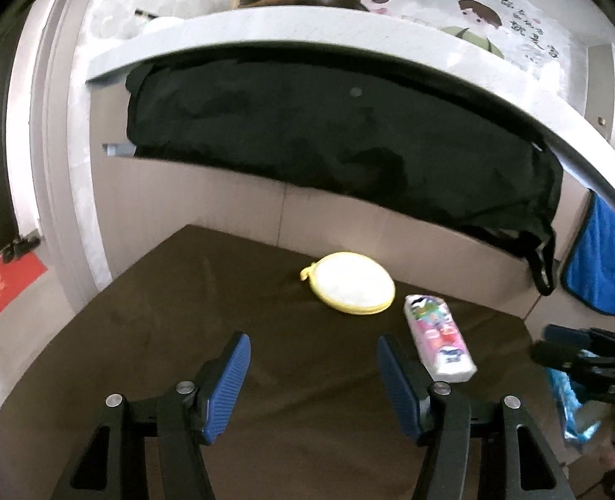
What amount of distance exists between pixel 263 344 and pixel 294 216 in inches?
7.36

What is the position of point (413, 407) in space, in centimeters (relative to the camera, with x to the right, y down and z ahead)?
(3.2, 4.7, 6.2)

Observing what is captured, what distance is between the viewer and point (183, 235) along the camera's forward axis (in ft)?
1.163

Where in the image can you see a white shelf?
(353, 31)

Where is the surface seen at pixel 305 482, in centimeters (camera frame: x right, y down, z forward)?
(-0.2, 15.4, 11.9)

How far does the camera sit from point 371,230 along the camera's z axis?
0.331 meters

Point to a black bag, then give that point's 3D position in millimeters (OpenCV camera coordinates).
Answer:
(333, 145), at (28, -119, 273)

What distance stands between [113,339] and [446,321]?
0.345 m

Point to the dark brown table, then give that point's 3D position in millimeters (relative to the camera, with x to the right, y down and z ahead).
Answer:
(185, 303), at (-128, 54, 244)

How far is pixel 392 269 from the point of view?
0.346 m

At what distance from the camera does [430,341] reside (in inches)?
8.81

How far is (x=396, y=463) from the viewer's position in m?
0.134

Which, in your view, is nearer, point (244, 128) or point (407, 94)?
point (407, 94)

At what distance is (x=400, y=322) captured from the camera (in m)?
0.272

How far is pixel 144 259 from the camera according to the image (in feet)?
0.954

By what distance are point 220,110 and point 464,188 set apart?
323 mm

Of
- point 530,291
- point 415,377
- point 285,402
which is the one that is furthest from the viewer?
point 530,291

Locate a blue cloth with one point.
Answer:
(600, 261)

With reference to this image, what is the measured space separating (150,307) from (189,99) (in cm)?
27.8

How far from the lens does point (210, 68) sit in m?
0.268

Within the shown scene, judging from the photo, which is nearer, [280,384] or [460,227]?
[280,384]
